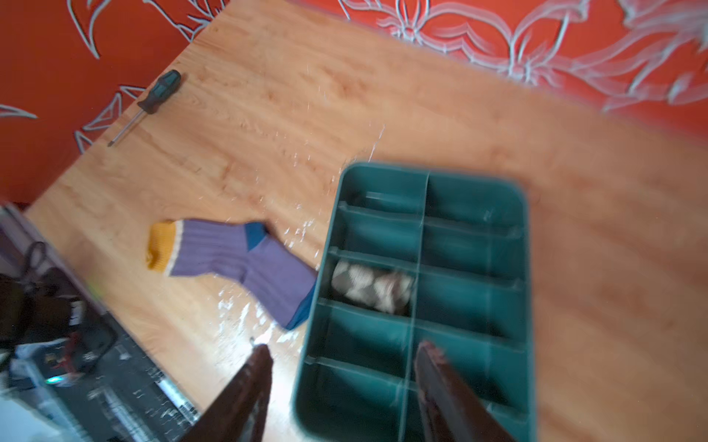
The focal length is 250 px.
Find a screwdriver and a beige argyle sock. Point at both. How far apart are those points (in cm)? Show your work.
Screwdriver: at (153, 99), depth ≈ 53.7 cm
Beige argyle sock: at (371, 287), depth ≈ 30.9 cm
Difference in the image plane ≈ 55.1 cm
Depth difference = 53.7 - 30.9 = 22.8 cm
Total distance = √(difference in the image plane² + depth difference²) = √(55.1² + 22.8²) = 59.6 cm
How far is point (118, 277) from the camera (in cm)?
42.9
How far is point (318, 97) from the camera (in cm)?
50.7
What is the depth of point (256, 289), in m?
0.38
